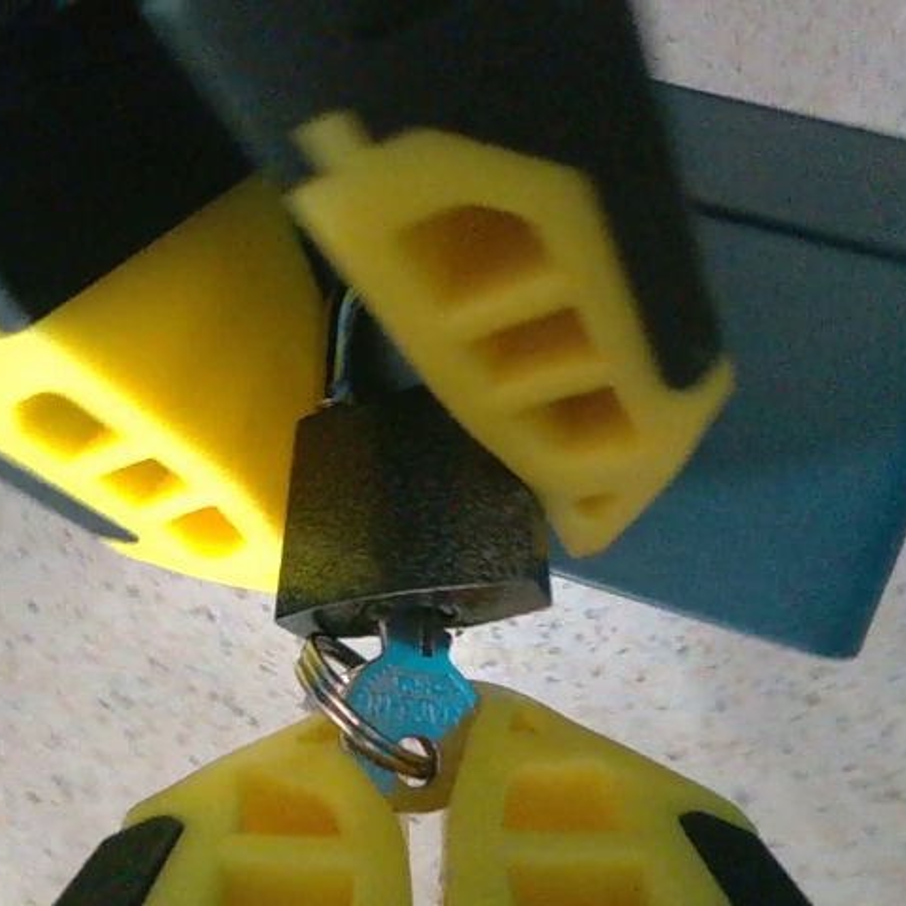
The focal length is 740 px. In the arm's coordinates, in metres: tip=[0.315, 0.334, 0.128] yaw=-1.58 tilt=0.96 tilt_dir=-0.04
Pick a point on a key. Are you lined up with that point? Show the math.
Key: pixel (410, 695)
Spot straight below the gripper: (427, 735)
Gap right in the image: about -0.003 m
Gap up in the image: about 0.001 m
Image right, in the arm's axes = (cos(yaw), sin(yaw)) = (cos(-1.58), sin(-1.58)) = (-0.009, -1.000)
Image up, in the arm's axes = (-sin(yaw), cos(yaw)) = (1.000, -0.009)
Move = gap right * image right + gap up * image up = -0.003 * (-0.009, -1.000) + 0.001 * (1.000, -0.009) = (0.001, 0.003) m
Goal = tip + move = (0.315, 0.334) + (0.001, 0.003) = (0.316, 0.337) m
Length of the move = sqrt(0.001^2 + 0.003^2) = 0.003 m
Lined up (within 0.02 m)? 0.003 < 0.02, so yes
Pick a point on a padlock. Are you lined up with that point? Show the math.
Padlock: pixel (410, 514)
Spot straight below the gripper: (427, 735)
Gap right in the image: about -0.003 m
Gap up in the image: about 0.017 m
Image right, in the arm's axes = (cos(yaw), sin(yaw)) = (cos(-1.58), sin(-1.58)) = (-0.009, -1.000)
Image up, in the arm's axes = (-sin(yaw), cos(yaw)) = (1.000, -0.009)
Move = gap right * image right + gap up * image up = -0.003 * (-0.009, -1.000) + 0.017 * (1.000, -0.009) = (0.017, 0.003) m
Goal = tip + move = (0.315, 0.334) + (0.017, 0.003) = (0.332, 0.337) m
Length of the move = sqrt(0.017^2 + 0.003^2) = 0.017 m
Lined up (within 0.02 m)? 0.017 < 0.02, so yes
